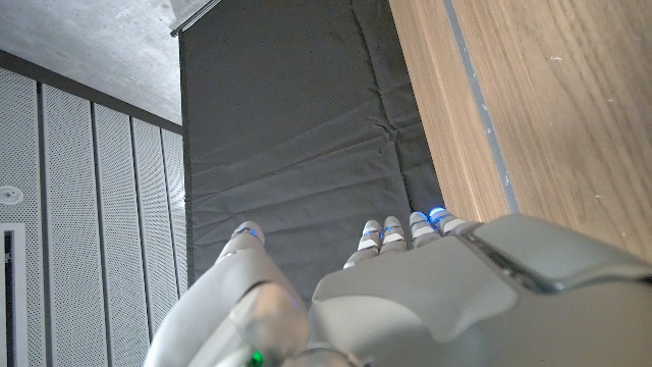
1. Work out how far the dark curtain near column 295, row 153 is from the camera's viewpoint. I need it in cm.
73.0
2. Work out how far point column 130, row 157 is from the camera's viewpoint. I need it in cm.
141.1
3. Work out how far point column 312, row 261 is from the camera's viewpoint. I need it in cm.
68.1
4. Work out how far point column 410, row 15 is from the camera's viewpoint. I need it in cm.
41.4
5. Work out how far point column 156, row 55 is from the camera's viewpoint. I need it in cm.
118.9
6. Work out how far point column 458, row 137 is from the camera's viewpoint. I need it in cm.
32.4
